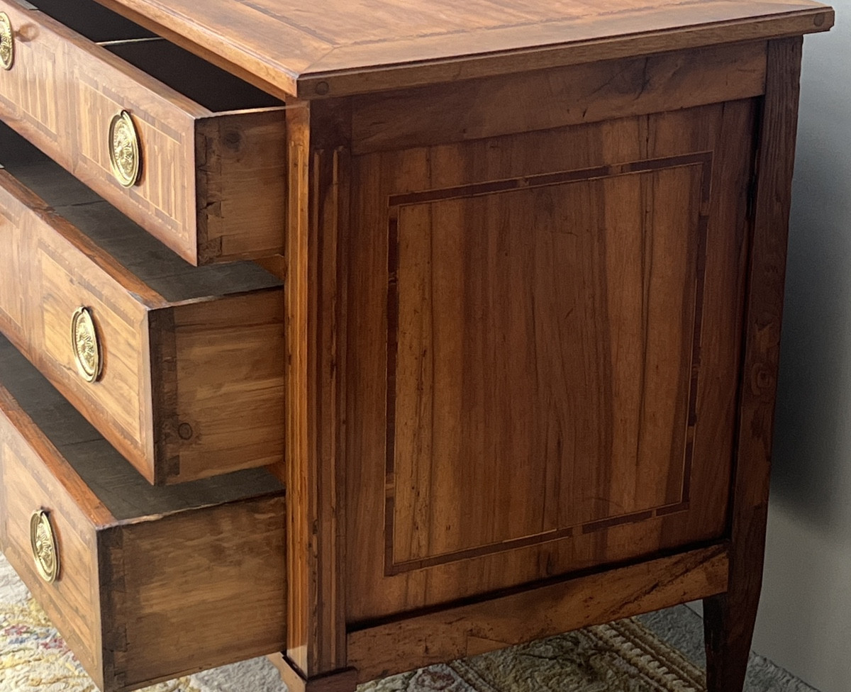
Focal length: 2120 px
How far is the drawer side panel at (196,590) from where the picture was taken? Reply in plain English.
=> From where the picture was taken, the drawer side panel at (196,590) is about 2.45 meters away.
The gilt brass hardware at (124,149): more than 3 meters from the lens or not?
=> no
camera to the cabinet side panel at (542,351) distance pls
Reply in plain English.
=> The estimated depth of the cabinet side panel at (542,351) from the camera is 2.50 meters.
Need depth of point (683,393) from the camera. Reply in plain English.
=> From the lens, point (683,393) is about 2.62 meters away.
